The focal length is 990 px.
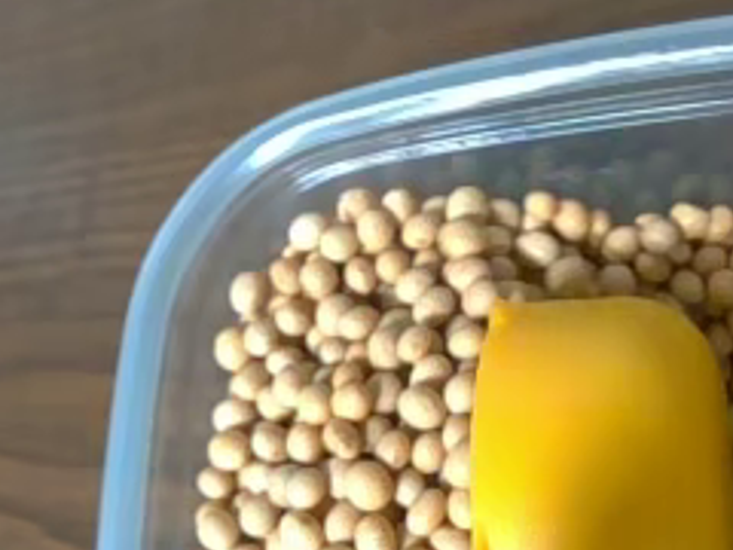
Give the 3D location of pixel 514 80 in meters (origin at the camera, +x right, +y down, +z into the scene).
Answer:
(0.022, -0.028, 0.146)

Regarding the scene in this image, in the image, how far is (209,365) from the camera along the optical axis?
0.17 metres

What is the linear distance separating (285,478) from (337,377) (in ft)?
0.06

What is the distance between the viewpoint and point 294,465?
161mm

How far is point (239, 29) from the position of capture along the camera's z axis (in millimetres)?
279

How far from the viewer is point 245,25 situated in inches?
10.94

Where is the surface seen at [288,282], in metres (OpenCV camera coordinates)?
(-0.013, 0.002, 0.170)

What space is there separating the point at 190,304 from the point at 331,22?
0.395ft

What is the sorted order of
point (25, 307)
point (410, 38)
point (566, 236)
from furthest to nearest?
point (25, 307), point (410, 38), point (566, 236)

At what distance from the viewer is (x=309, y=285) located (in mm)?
169

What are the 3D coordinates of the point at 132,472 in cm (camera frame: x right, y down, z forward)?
(-3.7, 3.2, 16.0)

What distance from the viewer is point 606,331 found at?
0.13 metres

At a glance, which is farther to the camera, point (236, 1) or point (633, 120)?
point (236, 1)

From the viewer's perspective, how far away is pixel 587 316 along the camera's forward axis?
0.449 ft

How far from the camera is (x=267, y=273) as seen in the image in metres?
0.17

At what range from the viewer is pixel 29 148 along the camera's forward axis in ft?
0.99

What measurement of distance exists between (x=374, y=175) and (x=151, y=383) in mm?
50

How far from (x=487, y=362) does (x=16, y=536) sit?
173 millimetres

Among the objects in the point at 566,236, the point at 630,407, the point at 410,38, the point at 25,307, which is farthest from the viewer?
the point at 25,307

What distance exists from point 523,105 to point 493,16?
10.2 cm

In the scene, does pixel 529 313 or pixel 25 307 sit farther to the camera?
pixel 25 307

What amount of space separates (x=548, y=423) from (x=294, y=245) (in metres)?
0.06
